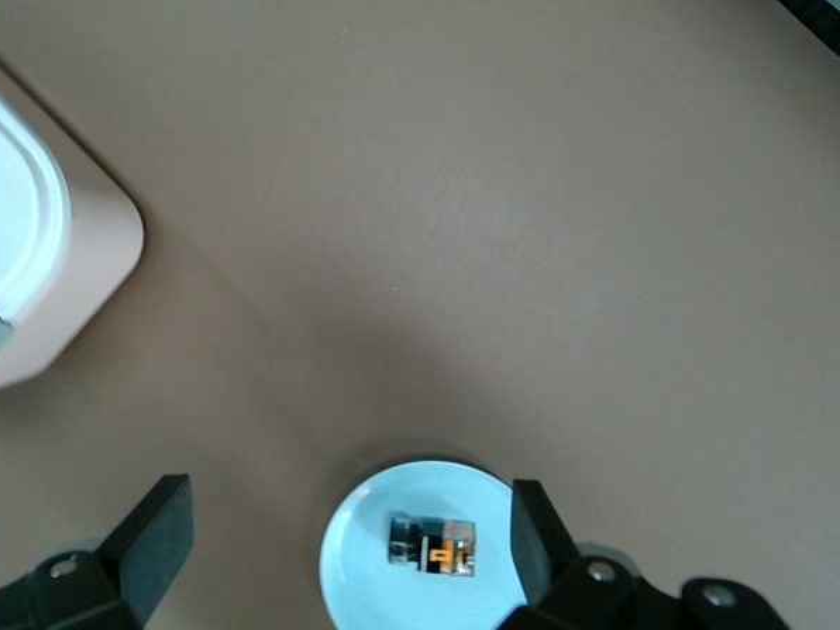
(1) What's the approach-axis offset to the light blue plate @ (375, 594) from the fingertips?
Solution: The along-axis distance from the fingertips to the light blue plate @ (375, 594) works out to 26.2 cm.
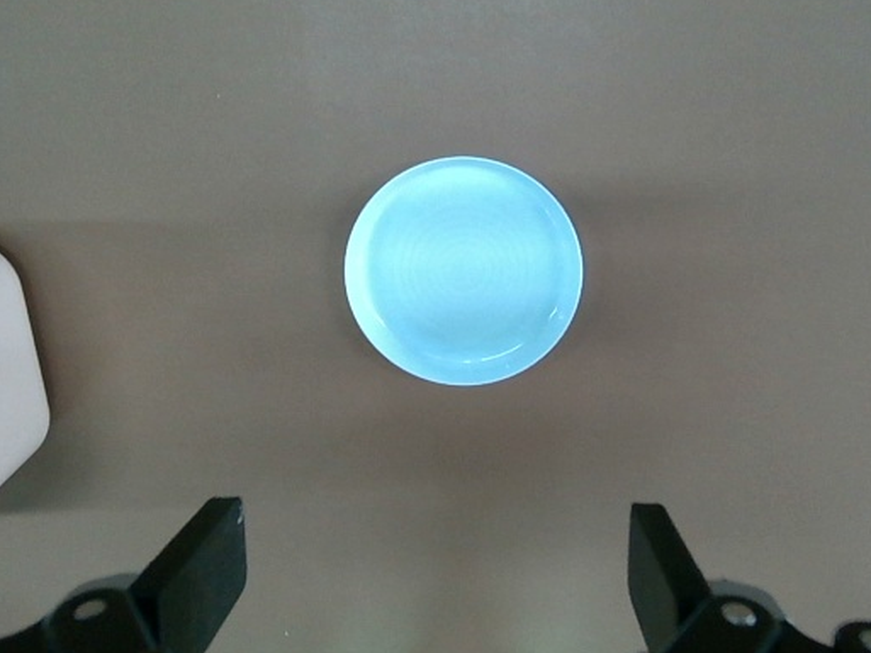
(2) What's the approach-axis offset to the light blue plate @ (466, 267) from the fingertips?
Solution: The along-axis distance from the fingertips to the light blue plate @ (466, 267) works out to 36.6 cm.
